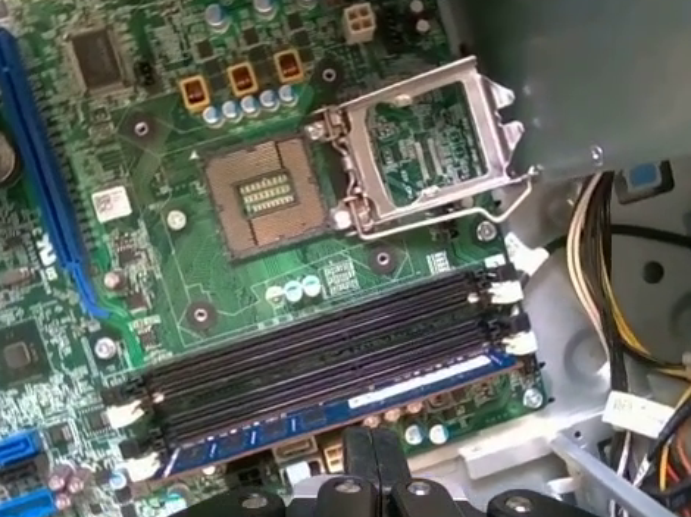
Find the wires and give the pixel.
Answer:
(587, 262)

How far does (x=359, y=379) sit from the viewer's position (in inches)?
8.98

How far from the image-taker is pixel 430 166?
0.767 feet

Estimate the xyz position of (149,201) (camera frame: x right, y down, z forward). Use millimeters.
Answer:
(-76, -22, 223)

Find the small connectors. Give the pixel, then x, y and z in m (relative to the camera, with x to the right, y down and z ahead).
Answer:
(13,450), at (-0.126, 0.073, 0.215)

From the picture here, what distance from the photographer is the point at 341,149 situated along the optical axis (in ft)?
0.74

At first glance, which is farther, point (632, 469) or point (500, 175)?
point (632, 469)

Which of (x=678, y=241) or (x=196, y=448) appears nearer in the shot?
(x=196, y=448)

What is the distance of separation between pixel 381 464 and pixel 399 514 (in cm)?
2.9

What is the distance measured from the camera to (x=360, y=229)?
0.744ft

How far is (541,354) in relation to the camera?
0.25 meters

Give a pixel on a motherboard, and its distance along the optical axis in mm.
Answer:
(153, 223), 224 mm

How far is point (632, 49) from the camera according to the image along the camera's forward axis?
5.62 inches

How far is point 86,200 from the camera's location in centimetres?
22.0

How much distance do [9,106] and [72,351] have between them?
3.72 inches

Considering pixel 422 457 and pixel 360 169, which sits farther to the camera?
pixel 422 457

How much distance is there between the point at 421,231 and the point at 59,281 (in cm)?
14.3

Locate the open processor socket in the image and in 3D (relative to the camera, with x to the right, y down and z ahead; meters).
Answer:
(424, 152), at (0.031, -0.042, 0.233)

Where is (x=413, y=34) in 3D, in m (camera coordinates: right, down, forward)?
(0.027, -0.088, 0.230)

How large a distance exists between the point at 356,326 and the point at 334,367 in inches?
0.72

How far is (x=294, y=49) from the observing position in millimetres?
219
